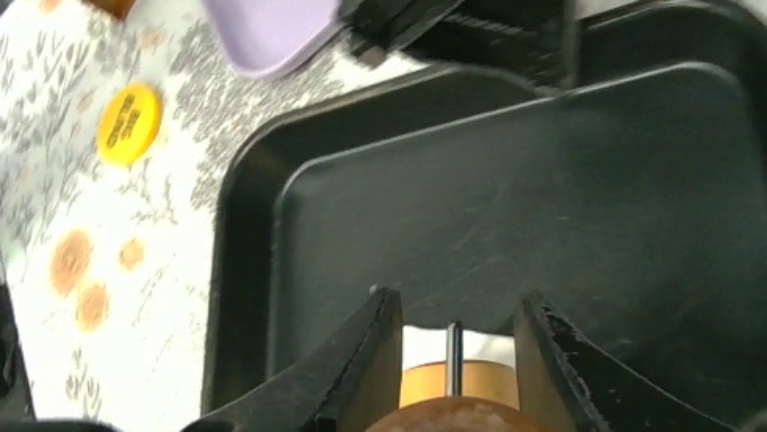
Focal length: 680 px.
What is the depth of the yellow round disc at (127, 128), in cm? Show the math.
True span: about 4.8 cm
Edge pixels: (111, 161), (148, 87)
Span in pixels = sqrt((148 - 111)^2 + (161 - 87)^2) = 83 px
Distance = focal length * true span / span in pixels = 680 * 4.8 / 83 = 39.3 cm
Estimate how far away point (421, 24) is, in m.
0.190
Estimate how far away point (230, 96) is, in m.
0.364
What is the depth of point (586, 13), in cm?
27.4
